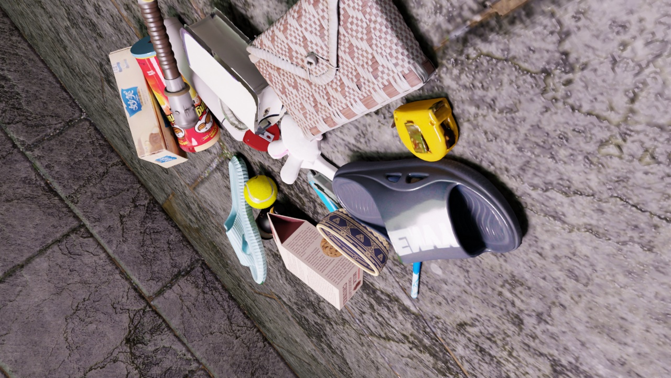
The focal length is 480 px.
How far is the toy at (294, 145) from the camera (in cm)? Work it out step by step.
Opposite edges: (320, 135), (288, 184)
Physical span across the view ≈ 8.0 cm
Span in the image = √((320 - 288)² + (184 - 135)²) = 59 px
Distance from the camera = focal length · physical span / span in the image = 480 · 8.0 / 59 = 65.1 cm
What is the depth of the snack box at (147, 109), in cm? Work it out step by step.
Opposite edges: (110, 52), (171, 167)
Physical span across the view ≈ 25.7 cm
Span in the image = √((171 - 110)² + (167 - 52)²) = 130 px
Distance from the camera = focal length · physical span / span in the image = 480 · 25.7 / 130 = 94.9 cm
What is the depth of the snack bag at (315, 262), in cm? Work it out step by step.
Opposite edges: (267, 215), (353, 294)
Physical span across the view ≈ 22.3 cm
Span in the image = √((353 - 267)² + (294 - 215)²) = 117 px
Distance from the camera = focal length · physical span / span in the image = 480 · 22.3 / 117 = 91.5 cm
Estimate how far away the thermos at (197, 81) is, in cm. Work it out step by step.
Opposite edges: (164, 19), (240, 141)
Physical span across the view ≈ 23.6 cm
Span in the image = √((240 - 164)² + (141 - 19)²) = 144 px
Distance from the camera = focal length · physical span / span in the image = 480 · 23.6 / 144 = 78.7 cm
